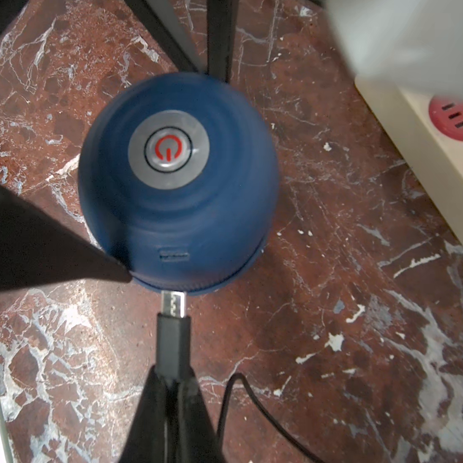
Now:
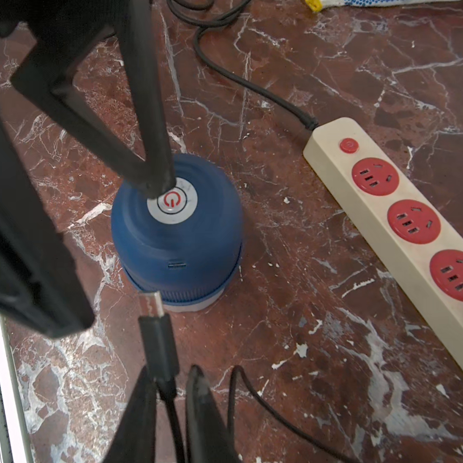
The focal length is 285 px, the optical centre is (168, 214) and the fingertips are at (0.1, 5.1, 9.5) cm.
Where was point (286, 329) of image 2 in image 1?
[317, 314]
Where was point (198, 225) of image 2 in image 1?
[210, 193]
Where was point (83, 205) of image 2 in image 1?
[64, 151]
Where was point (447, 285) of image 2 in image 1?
out of view
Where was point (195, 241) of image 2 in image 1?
[204, 217]
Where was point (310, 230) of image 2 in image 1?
[357, 187]
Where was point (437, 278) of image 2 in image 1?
out of view
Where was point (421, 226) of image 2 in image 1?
out of view
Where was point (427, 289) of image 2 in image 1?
out of view
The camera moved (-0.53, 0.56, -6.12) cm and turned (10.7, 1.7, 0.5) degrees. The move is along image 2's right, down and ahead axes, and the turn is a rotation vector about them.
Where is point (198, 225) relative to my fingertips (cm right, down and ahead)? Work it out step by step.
Match in image 1: (210, 193)
Lens distortion: small, but non-square pixels can throw off triangulation
Estimated depth ≈ 16.0 cm
Right of the camera = (x − centre x) × depth ÷ focal length = (198 − 168) × 16.0 ÷ 285 = 1.7 cm
Down from the camera = (y − centre y) × depth ÷ focal length = (225 − 214) × 16.0 ÷ 285 = 0.6 cm
Offset = (right, down, depth) − fingertips = (1.7, 0.6, 16.0) − (0.1, 5.1, 9.5) = (1.6, -4.5, 6.5) cm
Between the fingers? no
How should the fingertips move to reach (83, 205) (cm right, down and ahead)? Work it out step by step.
Match in image 1: (64, 151)
Lens distortion: small
With the camera's turn undone = (64, 151) rotated by (-10.7, -1.7, -0.5) degrees = (57, 206)
Shift in x = 57 − 83 = -26 px
Pixels from centre = 57 − 168 = -111 px
Depth = (focal length × move right − pixels from centre × move ahead) ÷ shift = (285 × (-0.53) − (-111) × (-6.12)) ÷ (-26) = (-151.05 − 679.32) ÷ (-26) = -830.37 ÷ (-26) = 31.9 cm
Right of the camera = (x − centre x) × depth ÷ focal length = (83 − 168) × 31.9 ÷ 285 = -9.5 cm
Down from the camera = (y − centre y) × depth ÷ focal length = (205 − 214) × 31.9 ÷ 285 = -1.0 cm
Offset = (right, down, depth) − fingertips = (-9.5, -1.0, 31.9) − (0.1, 5.1, 9.5) = (-9.6, -6.1, 22.4) cm
Between the fingers? no
